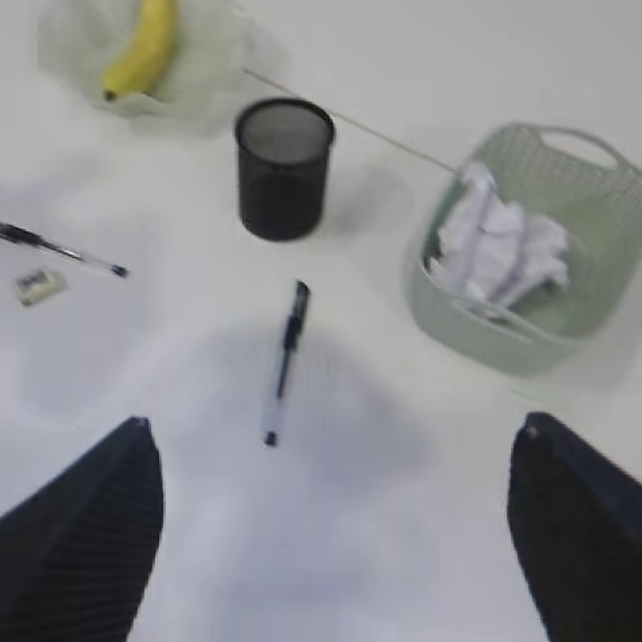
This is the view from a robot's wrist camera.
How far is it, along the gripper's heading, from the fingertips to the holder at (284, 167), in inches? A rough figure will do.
16 in
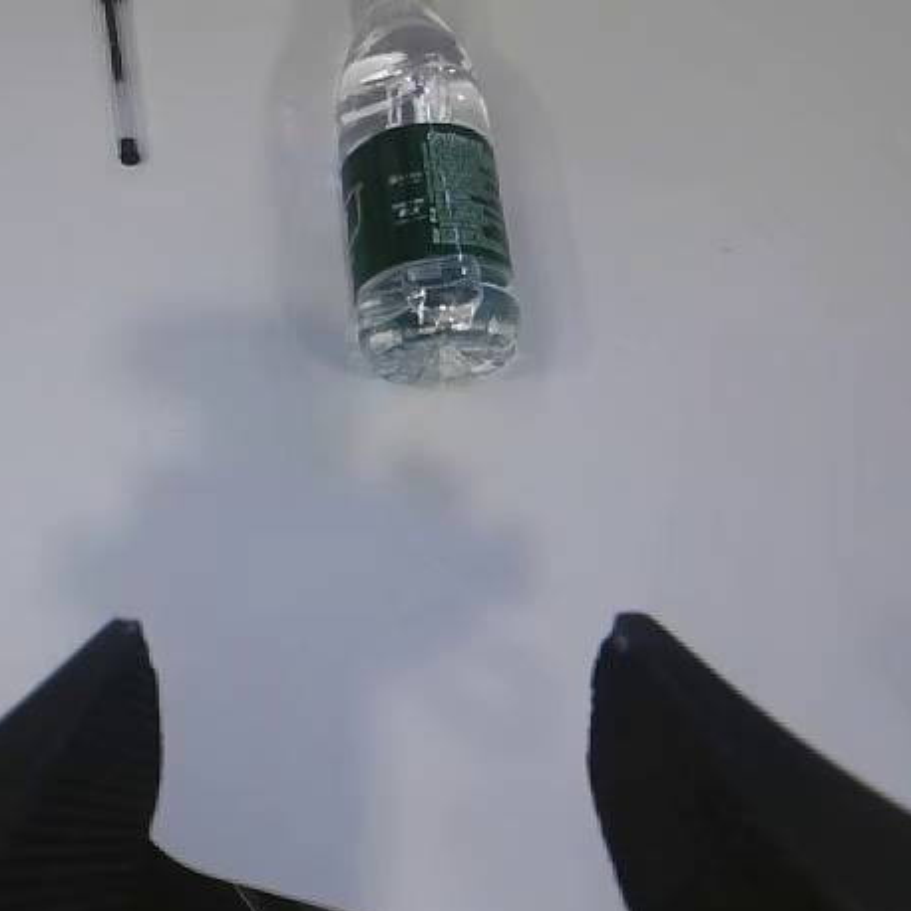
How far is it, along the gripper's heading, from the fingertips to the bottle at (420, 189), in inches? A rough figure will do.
10 in
